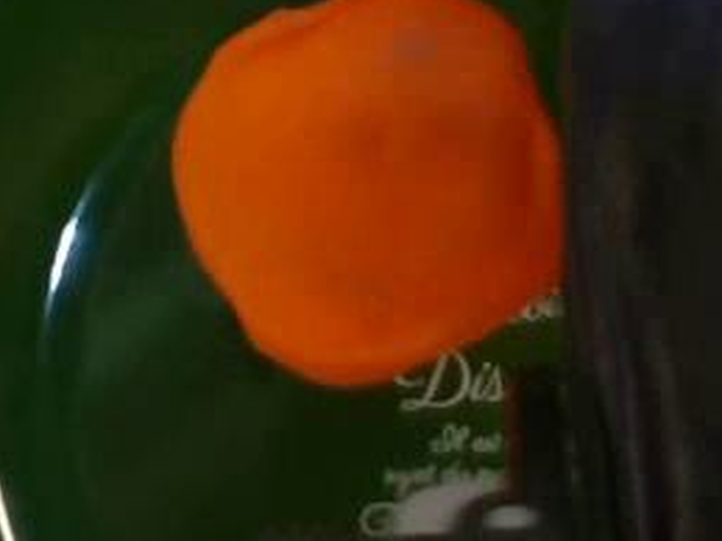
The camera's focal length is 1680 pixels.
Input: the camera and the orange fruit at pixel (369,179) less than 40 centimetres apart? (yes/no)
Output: Yes.
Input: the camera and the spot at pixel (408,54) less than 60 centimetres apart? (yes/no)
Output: Yes.
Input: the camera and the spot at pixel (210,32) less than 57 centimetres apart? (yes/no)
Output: Yes.
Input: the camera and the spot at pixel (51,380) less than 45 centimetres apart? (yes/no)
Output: Yes.
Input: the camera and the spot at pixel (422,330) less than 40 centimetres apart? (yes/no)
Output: Yes.
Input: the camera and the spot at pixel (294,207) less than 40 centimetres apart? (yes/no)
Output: Yes.
